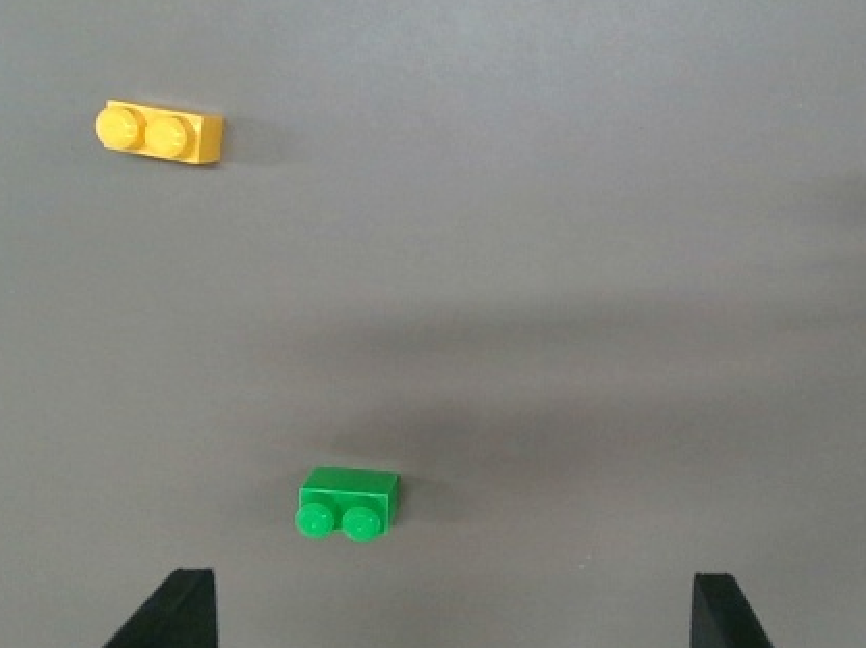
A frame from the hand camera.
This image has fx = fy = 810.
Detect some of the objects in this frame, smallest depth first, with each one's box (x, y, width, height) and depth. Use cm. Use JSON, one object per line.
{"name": "yellow toy brick", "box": [96, 102, 128, 62], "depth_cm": 50.1}
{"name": "green toy brick", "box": [295, 467, 104, 75], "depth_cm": 55.4}

